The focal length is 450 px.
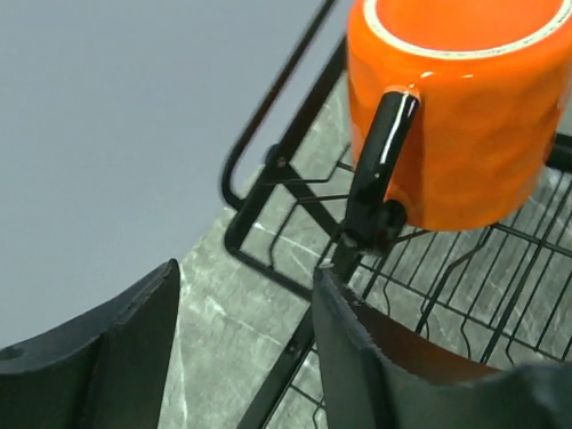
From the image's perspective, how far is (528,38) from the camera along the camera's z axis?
0.14 metres

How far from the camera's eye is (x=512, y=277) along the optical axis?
15.18 inches

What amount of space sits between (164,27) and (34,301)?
27.3 cm

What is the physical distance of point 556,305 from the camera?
14.45 inches

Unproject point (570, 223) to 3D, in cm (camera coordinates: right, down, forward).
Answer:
(24.1, 0.7, 38.8)

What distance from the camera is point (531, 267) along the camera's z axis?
382 mm

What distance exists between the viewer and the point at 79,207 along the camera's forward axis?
384 mm

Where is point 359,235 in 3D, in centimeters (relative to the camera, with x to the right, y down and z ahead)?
(2.8, 0.8, 17.4)

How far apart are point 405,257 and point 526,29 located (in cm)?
29.3

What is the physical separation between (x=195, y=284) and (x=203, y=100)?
20.2cm

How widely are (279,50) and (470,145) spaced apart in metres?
0.35

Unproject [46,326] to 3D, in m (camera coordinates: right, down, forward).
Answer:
(-0.237, 0.111, 0.426)

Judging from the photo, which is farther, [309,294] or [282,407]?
[282,407]

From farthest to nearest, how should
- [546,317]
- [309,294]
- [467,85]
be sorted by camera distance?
[546,317] > [309,294] > [467,85]

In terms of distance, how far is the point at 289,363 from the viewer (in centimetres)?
38.1

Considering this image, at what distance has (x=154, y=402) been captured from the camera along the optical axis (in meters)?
0.12

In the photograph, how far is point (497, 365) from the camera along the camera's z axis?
1.191ft

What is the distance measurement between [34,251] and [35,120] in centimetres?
12.0

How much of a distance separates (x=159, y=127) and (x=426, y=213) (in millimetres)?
287

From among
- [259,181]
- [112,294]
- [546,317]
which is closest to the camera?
[259,181]

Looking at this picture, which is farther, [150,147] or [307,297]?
[150,147]

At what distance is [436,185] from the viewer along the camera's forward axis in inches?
6.97

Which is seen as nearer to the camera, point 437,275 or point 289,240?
point 437,275
